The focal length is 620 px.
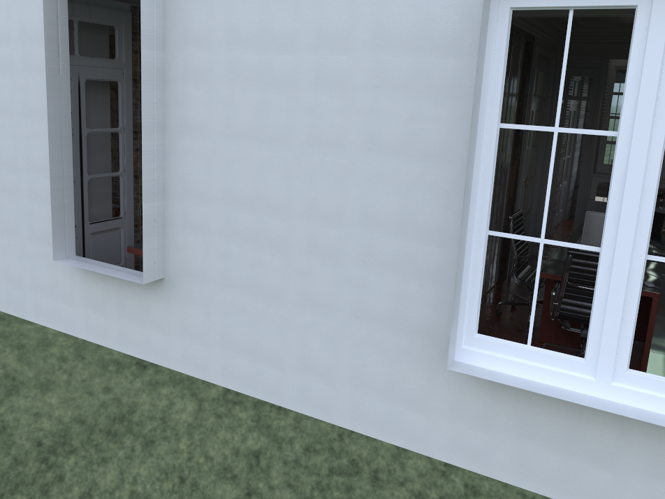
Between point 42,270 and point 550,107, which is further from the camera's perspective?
point 550,107

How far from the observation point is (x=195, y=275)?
14.3 ft

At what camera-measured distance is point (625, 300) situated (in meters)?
2.92

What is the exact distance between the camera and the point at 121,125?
5.98m

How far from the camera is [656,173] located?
275 cm

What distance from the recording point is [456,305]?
3.25 meters

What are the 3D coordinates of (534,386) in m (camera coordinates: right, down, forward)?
(1.01, 0.68, 3.13)

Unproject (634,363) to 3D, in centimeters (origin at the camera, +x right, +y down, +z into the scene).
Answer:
(251, 95, 519)

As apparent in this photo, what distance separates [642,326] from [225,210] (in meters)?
3.97

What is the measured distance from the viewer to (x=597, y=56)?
775 centimetres

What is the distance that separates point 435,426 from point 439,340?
0.53 m

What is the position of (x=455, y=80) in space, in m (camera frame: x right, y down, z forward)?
(0.65, -0.89, 3.21)

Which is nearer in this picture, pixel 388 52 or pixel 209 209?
pixel 388 52

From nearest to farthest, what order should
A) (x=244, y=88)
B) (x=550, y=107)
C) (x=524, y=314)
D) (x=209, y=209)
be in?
(x=244, y=88), (x=209, y=209), (x=524, y=314), (x=550, y=107)

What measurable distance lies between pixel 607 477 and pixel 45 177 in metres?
4.46

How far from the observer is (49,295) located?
205 inches

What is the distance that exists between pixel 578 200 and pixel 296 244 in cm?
559

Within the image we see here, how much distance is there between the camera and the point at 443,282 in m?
3.47

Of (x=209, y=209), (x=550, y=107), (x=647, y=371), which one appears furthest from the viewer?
(x=550, y=107)

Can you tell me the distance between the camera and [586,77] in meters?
7.91

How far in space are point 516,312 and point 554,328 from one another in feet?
2.71

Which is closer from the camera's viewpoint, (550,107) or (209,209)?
(209,209)

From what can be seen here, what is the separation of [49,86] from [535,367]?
380 centimetres
